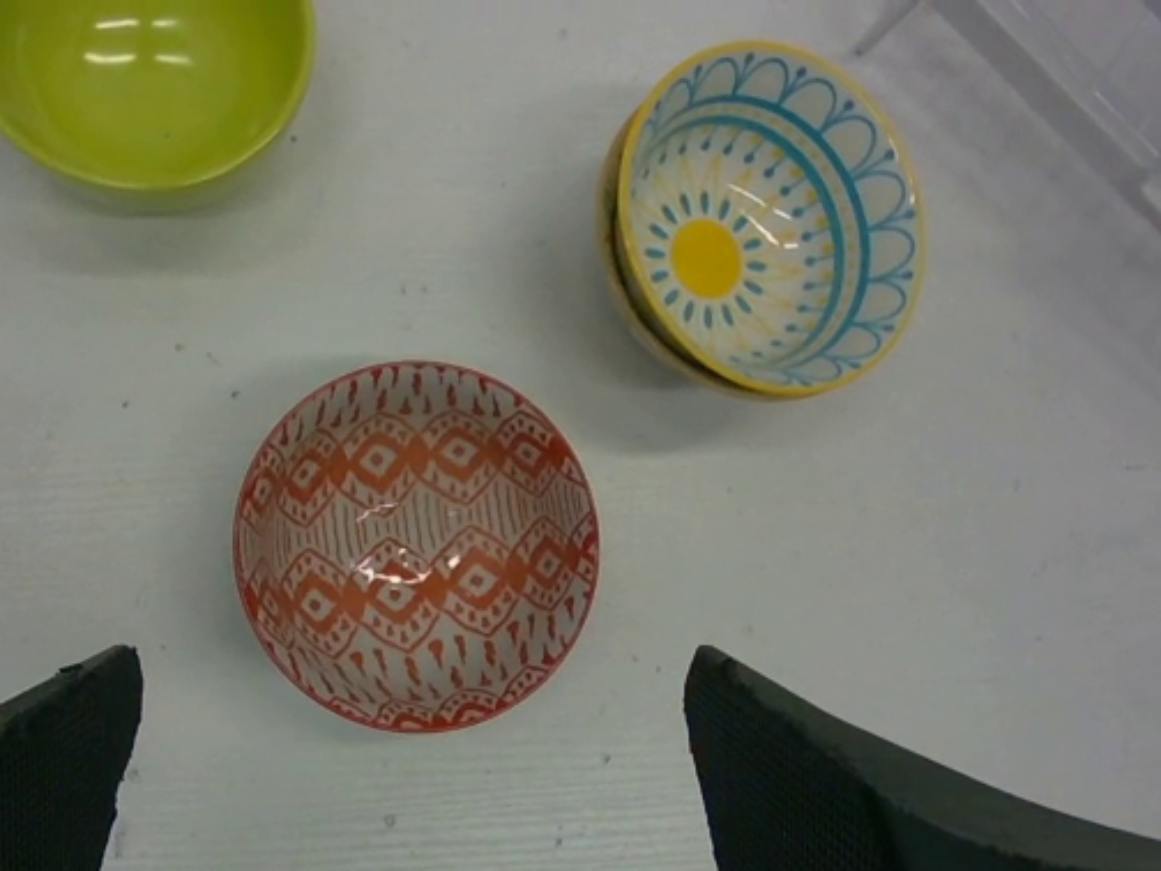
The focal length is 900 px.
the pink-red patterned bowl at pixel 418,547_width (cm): 12
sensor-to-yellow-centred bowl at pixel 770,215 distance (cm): 35
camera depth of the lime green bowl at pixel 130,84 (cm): 31
